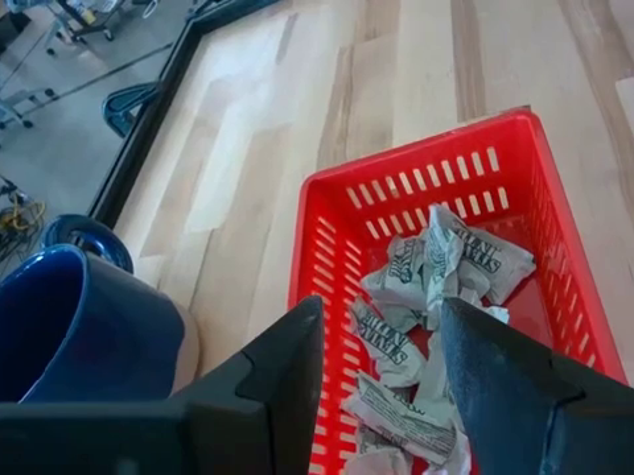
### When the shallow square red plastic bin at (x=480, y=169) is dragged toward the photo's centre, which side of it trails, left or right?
right

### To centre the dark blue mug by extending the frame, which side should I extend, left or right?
left

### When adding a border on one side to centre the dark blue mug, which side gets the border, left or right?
left

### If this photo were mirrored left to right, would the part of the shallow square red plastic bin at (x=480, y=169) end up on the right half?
no

